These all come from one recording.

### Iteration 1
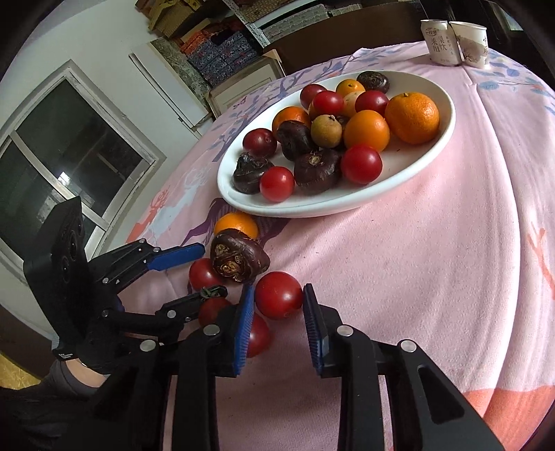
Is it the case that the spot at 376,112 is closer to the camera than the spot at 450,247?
no
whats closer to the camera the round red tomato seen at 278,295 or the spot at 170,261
round red tomato seen at 278,295

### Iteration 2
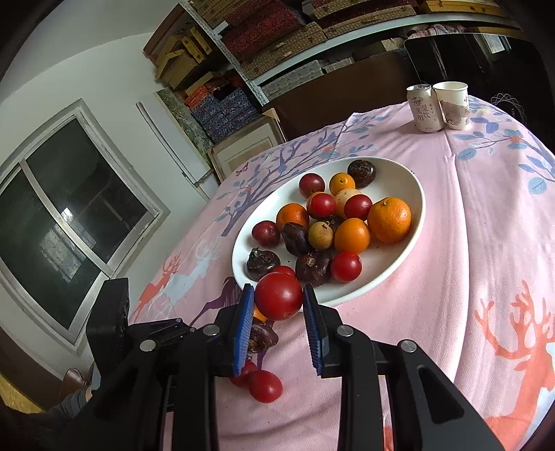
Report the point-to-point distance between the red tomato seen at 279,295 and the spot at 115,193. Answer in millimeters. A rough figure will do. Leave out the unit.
1541
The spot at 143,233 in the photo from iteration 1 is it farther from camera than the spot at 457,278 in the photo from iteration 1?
yes
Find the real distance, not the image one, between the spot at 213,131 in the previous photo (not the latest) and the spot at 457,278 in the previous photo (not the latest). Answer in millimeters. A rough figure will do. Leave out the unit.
606
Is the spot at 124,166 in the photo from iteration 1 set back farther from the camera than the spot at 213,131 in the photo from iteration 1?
yes
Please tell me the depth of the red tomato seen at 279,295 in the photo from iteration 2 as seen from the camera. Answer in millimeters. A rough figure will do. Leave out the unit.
113
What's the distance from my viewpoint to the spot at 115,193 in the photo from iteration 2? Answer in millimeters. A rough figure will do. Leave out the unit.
1123
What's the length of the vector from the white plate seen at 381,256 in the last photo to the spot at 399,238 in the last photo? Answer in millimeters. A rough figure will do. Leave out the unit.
27
